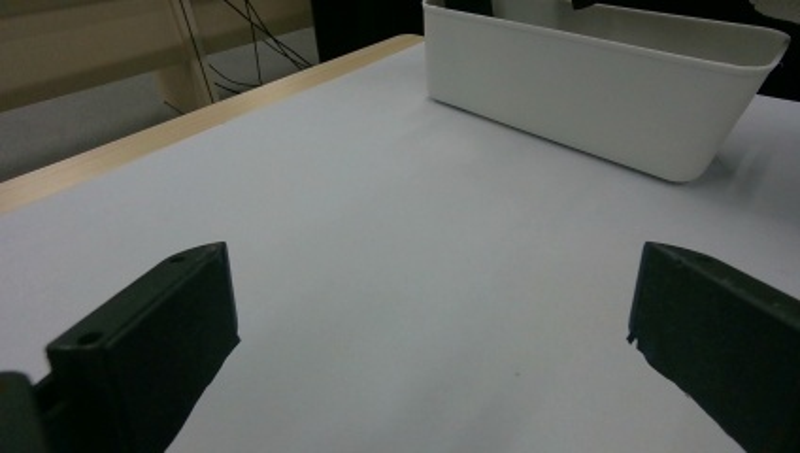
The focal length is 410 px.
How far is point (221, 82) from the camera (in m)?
1.99
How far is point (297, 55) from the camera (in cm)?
177.5
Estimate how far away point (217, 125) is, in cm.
40.7
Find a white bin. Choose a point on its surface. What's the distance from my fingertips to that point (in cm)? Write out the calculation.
Where the fingertips would meet: at (434, 254), depth ≈ 11.4 cm
White bin: at (625, 82), depth ≈ 30.3 cm
Forward = object depth − fingertip depth = 30.3 − 11.4 = 18.9 cm
Right of the fingertips ≈ 15.8 cm
Down from the fingertips ≈ -11.5 cm
Distance = √(forward² + right² + down²) = √(18.9² + 15.8² + (-11.5)²) = 27.2 cm
